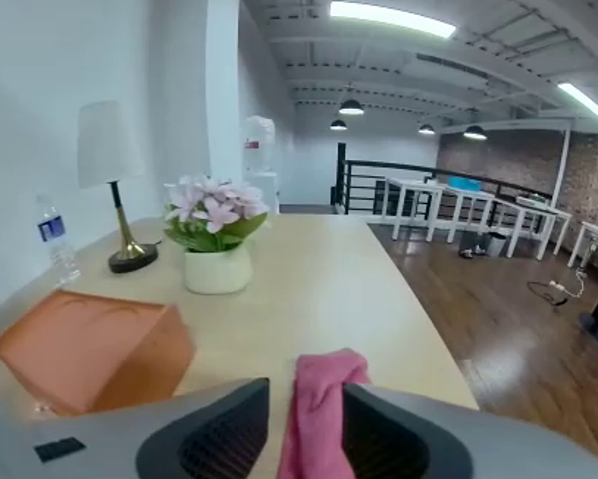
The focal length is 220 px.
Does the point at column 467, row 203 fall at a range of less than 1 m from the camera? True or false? false
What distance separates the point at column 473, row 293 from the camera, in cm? 160.3 cm
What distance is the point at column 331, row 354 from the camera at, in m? 0.238 m
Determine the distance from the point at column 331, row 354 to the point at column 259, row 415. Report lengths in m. 0.171 m
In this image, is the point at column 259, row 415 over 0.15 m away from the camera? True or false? false
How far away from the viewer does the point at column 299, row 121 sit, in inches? 199.4 in
